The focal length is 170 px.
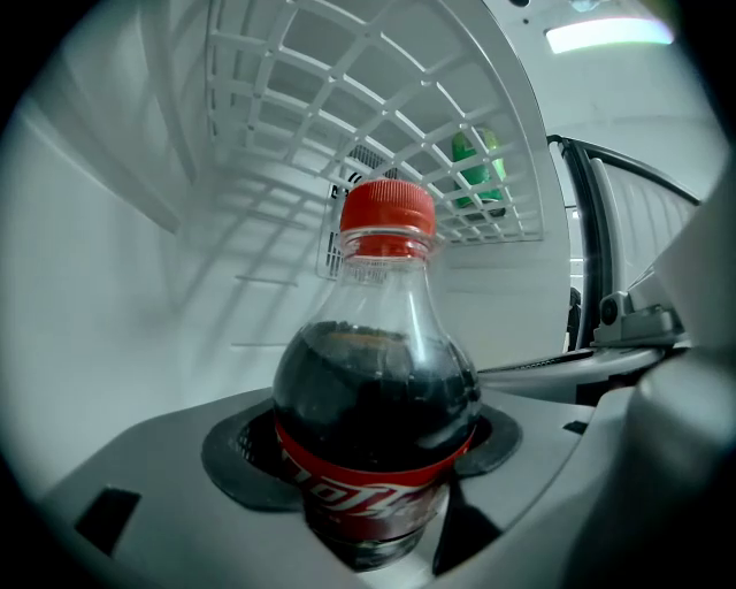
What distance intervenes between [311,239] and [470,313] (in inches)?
10.04

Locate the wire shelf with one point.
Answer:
(380, 102)

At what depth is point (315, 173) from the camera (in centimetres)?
14.3

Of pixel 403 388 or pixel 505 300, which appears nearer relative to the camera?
pixel 403 388

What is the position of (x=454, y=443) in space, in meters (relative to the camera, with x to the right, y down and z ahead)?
(0.048, 0.079, 0.071)

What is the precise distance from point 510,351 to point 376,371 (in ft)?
0.787

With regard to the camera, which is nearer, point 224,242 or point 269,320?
point 224,242

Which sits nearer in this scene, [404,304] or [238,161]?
[404,304]

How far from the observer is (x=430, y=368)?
0.079m

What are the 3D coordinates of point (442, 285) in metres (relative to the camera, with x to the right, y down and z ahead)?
(0.136, -0.019, 0.295)

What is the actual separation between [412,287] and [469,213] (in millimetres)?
148

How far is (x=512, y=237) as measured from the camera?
201mm

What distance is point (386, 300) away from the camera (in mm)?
95

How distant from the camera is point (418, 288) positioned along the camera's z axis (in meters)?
0.097

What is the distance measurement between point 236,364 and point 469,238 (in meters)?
0.354

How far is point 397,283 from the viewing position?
0.097 metres

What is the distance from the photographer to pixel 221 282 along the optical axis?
0.124m

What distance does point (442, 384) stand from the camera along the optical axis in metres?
0.076

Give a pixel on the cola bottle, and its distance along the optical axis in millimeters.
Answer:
(375, 403), 72 millimeters
